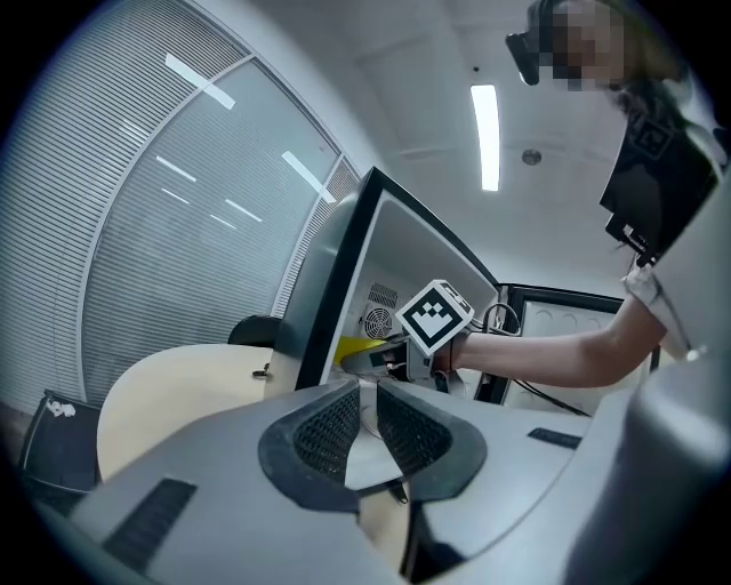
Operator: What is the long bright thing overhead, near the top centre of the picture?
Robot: It's a ceiling light.
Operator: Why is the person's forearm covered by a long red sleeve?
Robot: There's no red sleeve; the forearm reaching in is bare.
Operator: For the point at column 515, row 257 and the point located at column 342, row 264, whose distance to the camera is larger?
Robot: The point at column 515, row 257 is the farther one.
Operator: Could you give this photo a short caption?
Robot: Reaching into an open cabinet with a marker-tagged device
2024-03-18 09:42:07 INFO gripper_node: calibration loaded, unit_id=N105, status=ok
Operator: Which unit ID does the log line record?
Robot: The log line records unit ID N105.
